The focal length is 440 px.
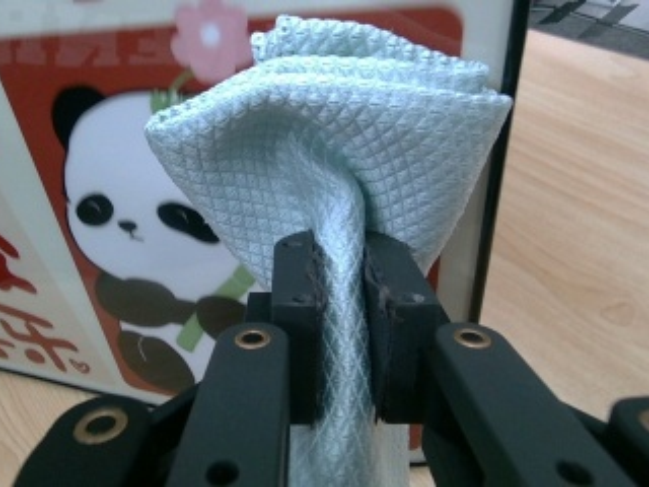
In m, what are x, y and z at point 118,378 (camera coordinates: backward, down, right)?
(-0.210, 0.066, -0.101)

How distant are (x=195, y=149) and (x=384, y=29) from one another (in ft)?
0.138

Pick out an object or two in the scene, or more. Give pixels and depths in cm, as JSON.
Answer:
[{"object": "cloth", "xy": [327, 143], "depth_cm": 8.8}]

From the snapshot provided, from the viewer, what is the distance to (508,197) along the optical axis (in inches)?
10.61

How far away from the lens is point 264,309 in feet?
0.278

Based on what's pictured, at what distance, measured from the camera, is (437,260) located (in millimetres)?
106

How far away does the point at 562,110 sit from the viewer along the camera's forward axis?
305 mm

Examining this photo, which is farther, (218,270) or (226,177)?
(218,270)

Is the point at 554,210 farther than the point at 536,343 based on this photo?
Yes

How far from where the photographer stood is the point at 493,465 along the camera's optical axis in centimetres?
5.3

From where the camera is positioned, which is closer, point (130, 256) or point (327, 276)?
point (327, 276)

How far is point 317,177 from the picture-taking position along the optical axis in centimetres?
9.2

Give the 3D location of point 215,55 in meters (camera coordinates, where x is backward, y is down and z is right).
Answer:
(-0.084, -0.036, -0.021)

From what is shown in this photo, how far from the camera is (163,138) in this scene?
8.7cm

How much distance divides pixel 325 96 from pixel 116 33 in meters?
0.058

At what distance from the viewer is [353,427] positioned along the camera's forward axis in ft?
0.262

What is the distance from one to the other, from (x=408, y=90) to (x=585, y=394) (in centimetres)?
18.1

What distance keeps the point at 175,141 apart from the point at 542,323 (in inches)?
7.87
